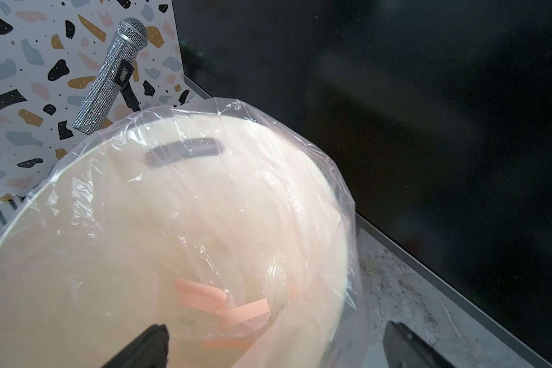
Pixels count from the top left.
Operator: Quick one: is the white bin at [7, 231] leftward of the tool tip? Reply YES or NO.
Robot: YES.
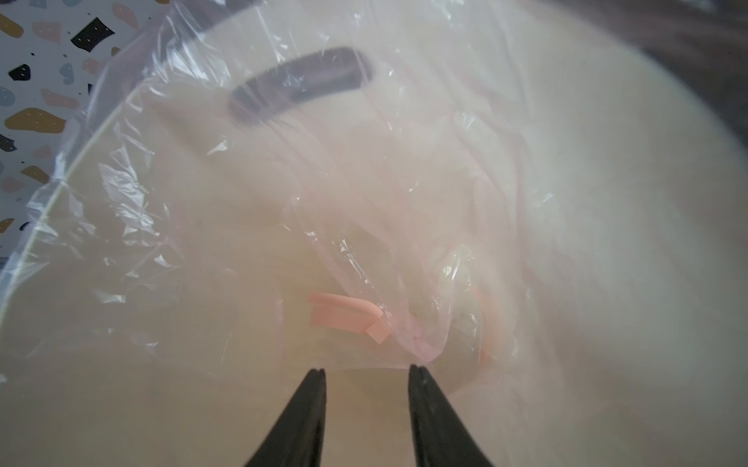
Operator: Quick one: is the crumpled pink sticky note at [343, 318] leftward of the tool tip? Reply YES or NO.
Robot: YES.
